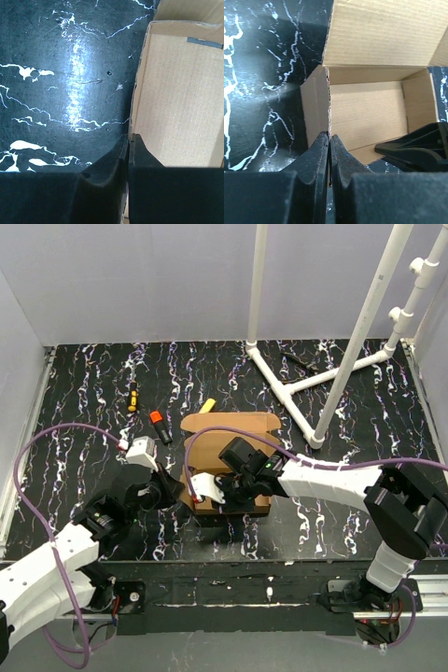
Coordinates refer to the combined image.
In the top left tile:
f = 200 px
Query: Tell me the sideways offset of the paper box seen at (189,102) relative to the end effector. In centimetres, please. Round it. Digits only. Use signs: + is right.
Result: 5
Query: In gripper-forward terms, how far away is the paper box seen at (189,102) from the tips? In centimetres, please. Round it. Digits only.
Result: 3
